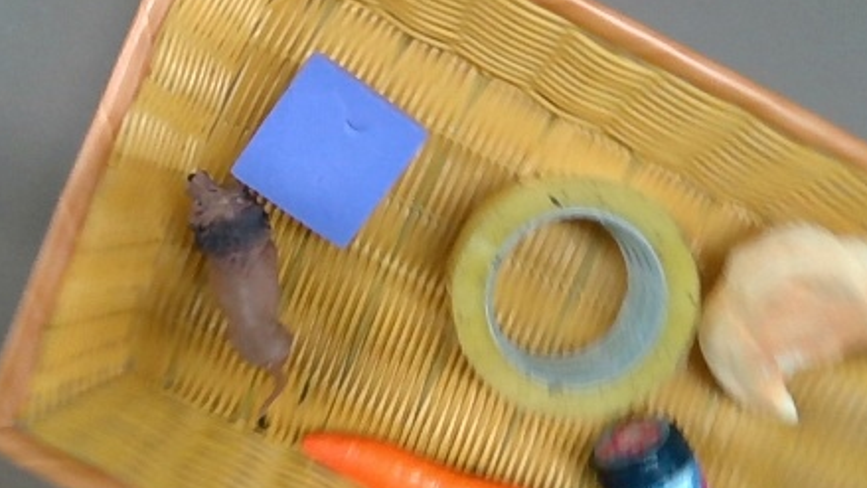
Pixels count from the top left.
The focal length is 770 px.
<question>how wide is the tape at (595,382), more than 23 cm? Reply YES or NO.</question>
<answer>NO</answer>
